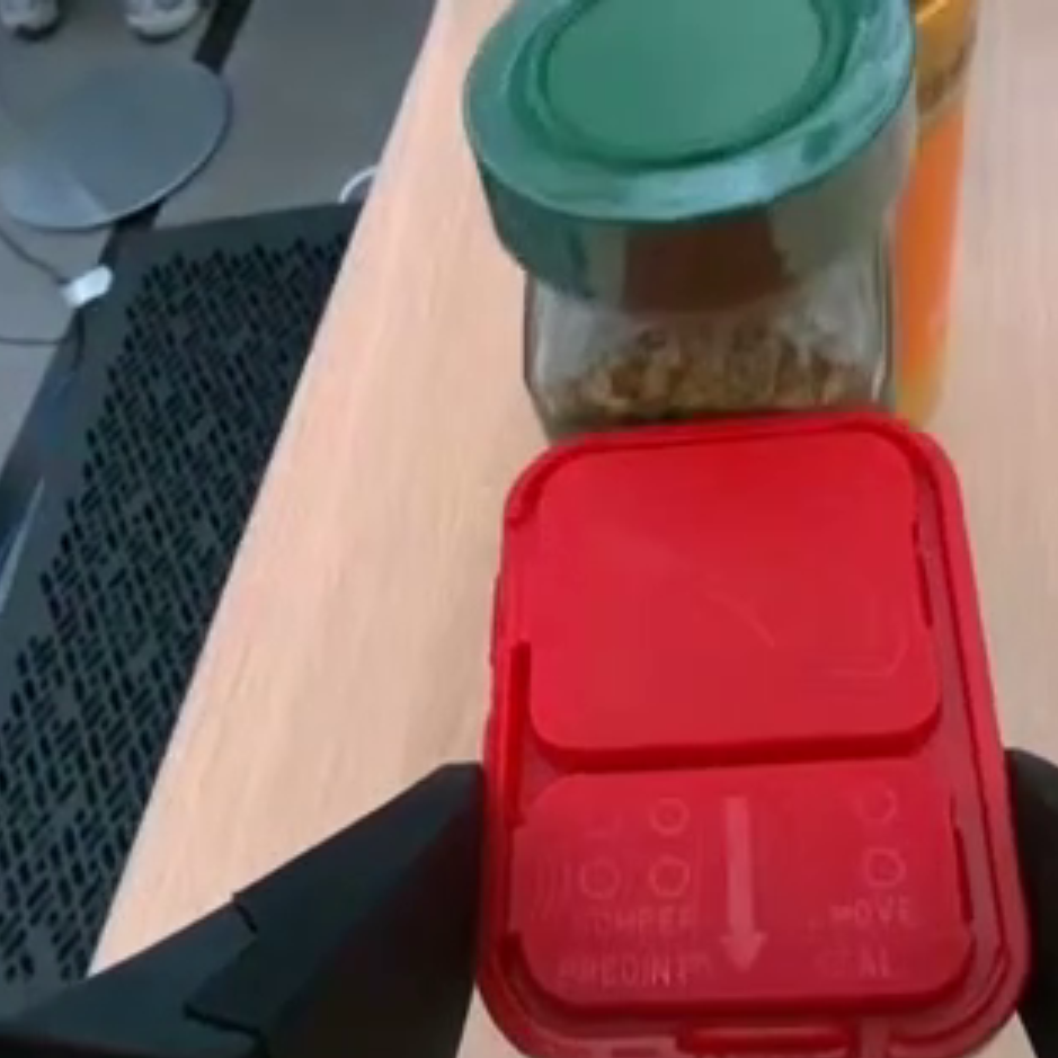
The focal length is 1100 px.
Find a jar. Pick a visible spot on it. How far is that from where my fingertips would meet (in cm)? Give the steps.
Where the fingertips would meet: pixel (749, 811), depth ~ 11.0 cm
Jar: pixel (687, 123), depth ~ 10.0 cm
Forward = object depth - fingertip depth = 10.0 - 11.0 = -1.0 cm
Right of the fingertips ~ -0.6 cm
Down from the fingertips ~ -6.4 cm
Straight-line distance = sqrt(forward**2 + right**2 + down**2) = sqrt((-1.0)**2 + (-0.6)**2 + (-6.4)**2) = 6.5 cm
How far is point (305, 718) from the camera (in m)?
0.20
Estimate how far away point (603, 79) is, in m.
0.10
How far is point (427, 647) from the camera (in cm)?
20.6
